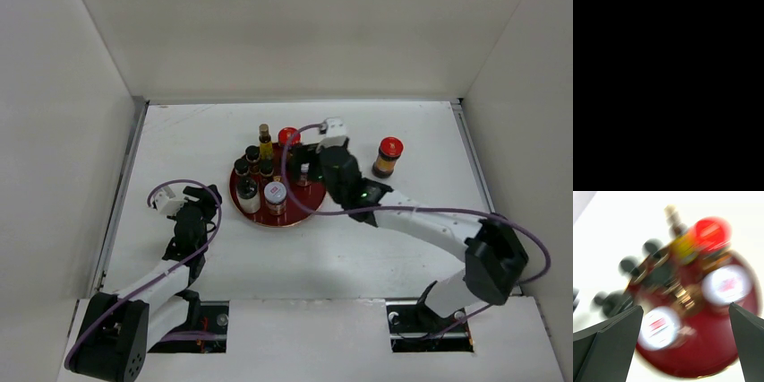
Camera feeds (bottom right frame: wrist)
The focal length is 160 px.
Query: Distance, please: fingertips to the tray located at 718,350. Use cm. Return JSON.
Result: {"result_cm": 19.4}
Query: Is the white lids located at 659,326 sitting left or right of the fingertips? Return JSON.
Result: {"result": "left"}
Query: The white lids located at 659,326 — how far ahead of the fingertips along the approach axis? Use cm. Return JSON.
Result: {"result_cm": 3.1}
